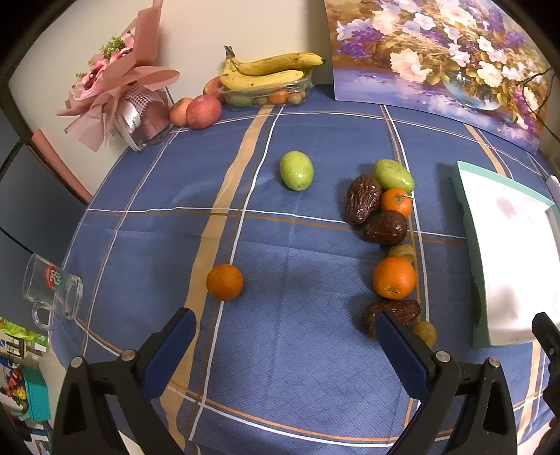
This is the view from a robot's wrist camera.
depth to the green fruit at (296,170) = 22.6 cm
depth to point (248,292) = 20.3 cm
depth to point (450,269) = 17.4 cm
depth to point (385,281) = 15.9 cm
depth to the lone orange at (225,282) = 18.5 cm
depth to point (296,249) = 21.5 cm
